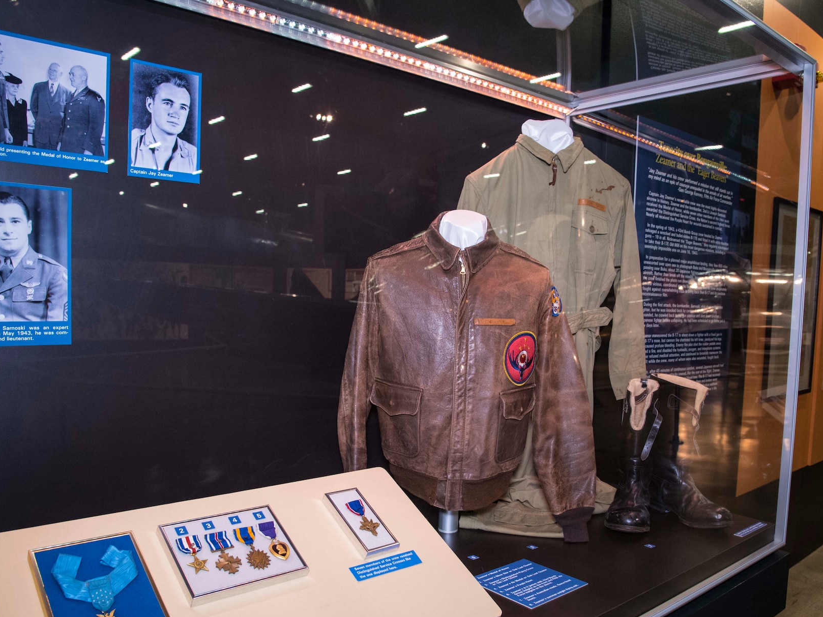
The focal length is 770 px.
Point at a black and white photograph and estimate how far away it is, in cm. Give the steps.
Position in the image: (11, 263)
Edges: (9, 184), (15, 343)
Span in the image = √((15 - 9)² + (343 - 184)²) = 159 px
Real span ≈ 36.1 cm
Distance = focal length × real span / span in the image = 770 × 36.1 / 159 = 174.8 cm
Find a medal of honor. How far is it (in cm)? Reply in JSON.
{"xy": [98, 588], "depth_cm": 131.6}
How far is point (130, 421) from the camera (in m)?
1.97
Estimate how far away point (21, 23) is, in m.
1.75
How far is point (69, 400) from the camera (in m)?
1.87
